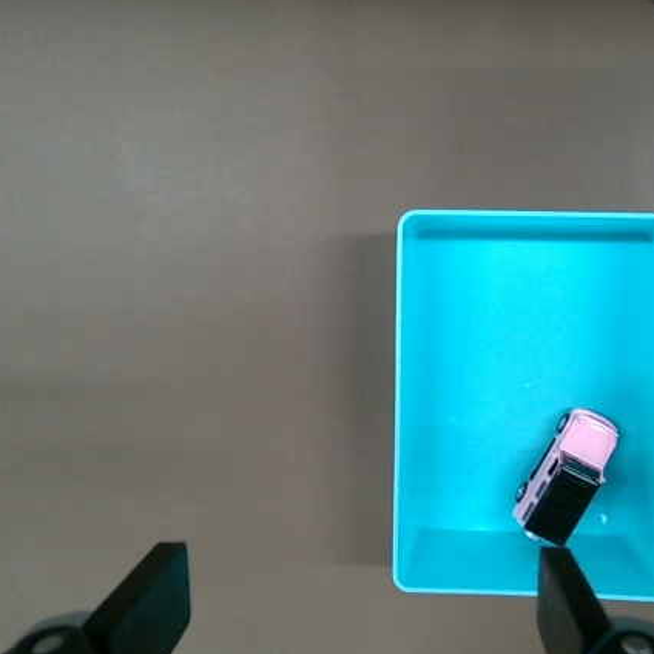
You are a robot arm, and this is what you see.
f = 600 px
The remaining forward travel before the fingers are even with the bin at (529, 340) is 16.2 inches.
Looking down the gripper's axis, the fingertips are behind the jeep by 13.8 inches.
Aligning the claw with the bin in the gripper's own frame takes 5.1 inches right and 0.5 inches up.
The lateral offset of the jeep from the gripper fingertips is 6.1 inches right.
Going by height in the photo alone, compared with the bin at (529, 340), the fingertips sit lower.
